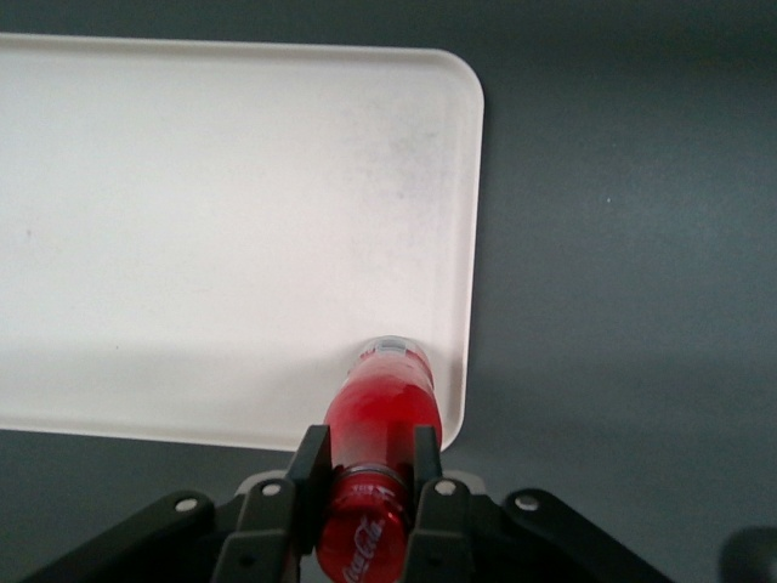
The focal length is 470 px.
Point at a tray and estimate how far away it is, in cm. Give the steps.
Position in the image: (227, 213)
Edge pixels: (228, 444), (242, 44)
Span in the image = √((242 − 228)² + (444 − 44)²) = 400 px
Real span ≈ 27.2 cm
Depth = focal length × real span / span in the image = 470 × 27.2 / 400 = 32.0 cm
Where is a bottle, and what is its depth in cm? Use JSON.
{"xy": [384, 400], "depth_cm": 17.7}
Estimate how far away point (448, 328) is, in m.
0.315
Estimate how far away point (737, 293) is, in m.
0.308
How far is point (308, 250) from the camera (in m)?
0.316
